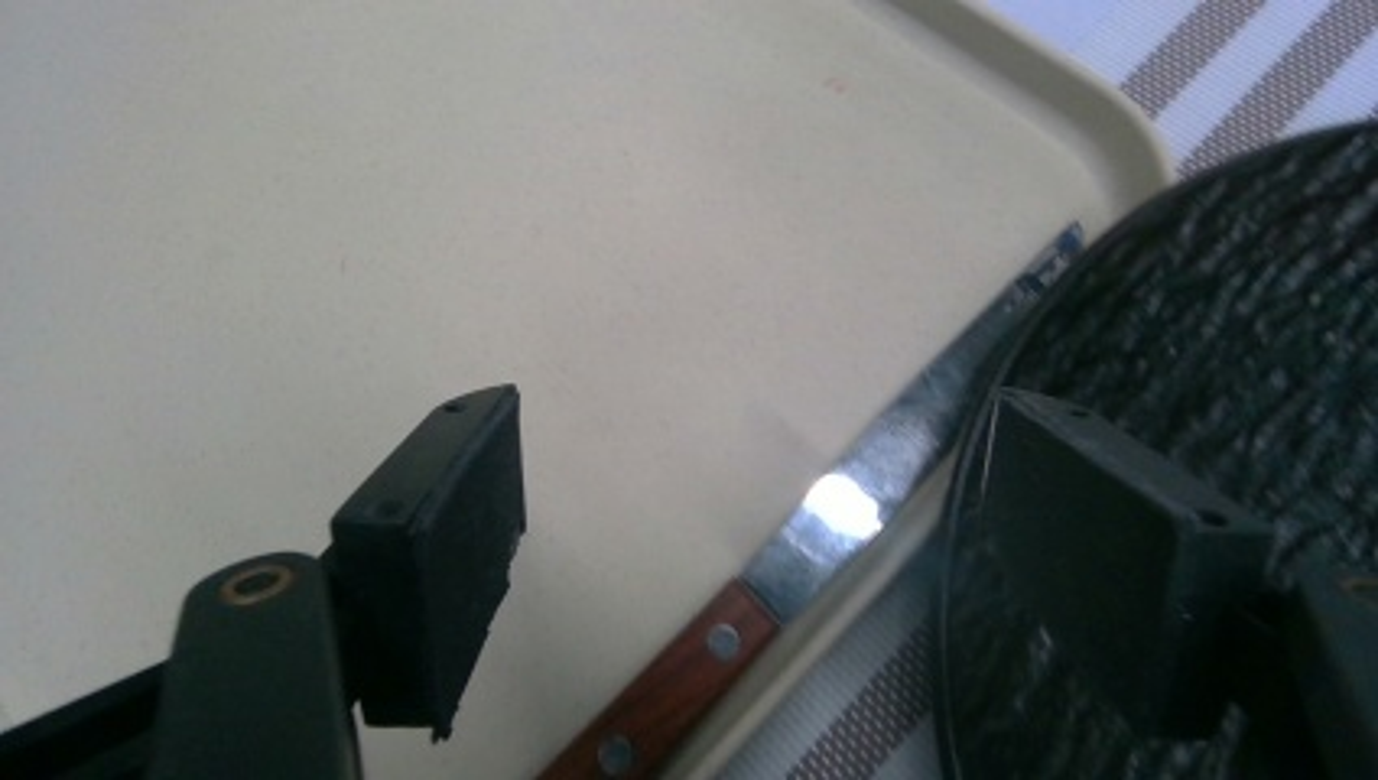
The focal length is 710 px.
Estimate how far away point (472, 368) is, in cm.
16.0
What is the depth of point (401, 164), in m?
0.177
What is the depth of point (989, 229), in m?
0.159
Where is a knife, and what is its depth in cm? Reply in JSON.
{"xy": [684, 667], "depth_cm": 12.8}
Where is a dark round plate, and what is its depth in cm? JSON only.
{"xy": [1236, 355], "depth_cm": 13.3}
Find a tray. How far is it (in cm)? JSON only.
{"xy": [326, 245], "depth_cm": 17.2}
